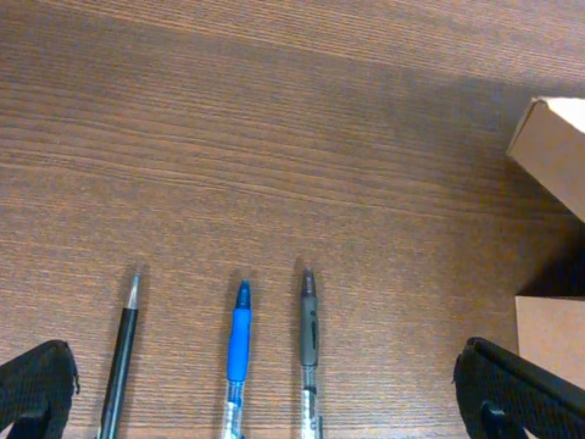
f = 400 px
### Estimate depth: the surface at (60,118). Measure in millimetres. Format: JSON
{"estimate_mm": 236}

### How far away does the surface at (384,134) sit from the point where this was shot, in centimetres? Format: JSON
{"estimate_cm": 27.5}

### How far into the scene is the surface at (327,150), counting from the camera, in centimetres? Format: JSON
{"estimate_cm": 26.6}

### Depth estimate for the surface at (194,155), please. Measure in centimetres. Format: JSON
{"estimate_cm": 24.9}

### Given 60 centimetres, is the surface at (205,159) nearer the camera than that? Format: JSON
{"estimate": true}

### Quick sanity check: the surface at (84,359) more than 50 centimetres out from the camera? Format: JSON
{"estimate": false}

